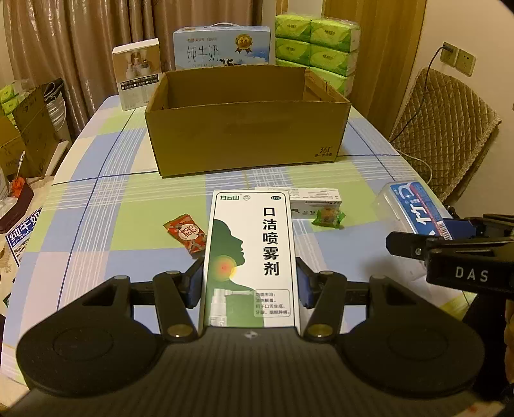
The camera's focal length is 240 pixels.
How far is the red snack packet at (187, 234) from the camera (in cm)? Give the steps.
Physical size ≈ 3.3 cm
Edges: (179, 241), (198, 225)
Apparent size = √((198 − 179)² + (241 − 225)²) = 25 px
Distance from the camera = focal length × physical size ÷ apparent size = 240 × 3.3 ÷ 25 = 31.7 cm
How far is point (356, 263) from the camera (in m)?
0.295
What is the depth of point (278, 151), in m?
0.405
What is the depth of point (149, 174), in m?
0.408
